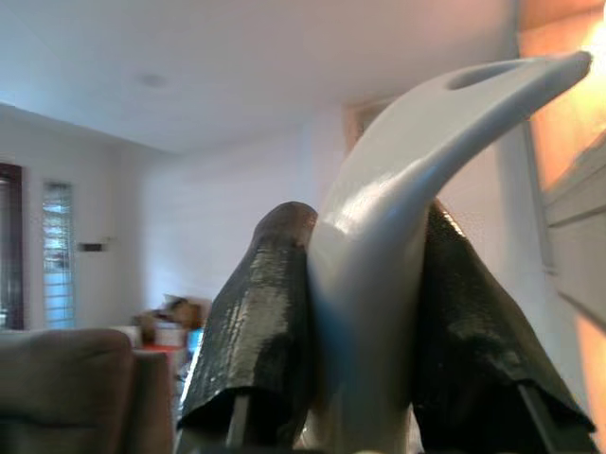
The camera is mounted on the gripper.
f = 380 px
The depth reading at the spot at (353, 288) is 6.0 centimetres.
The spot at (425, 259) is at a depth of 6.5 centimetres.
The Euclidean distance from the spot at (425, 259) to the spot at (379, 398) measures 2.6 centimetres.
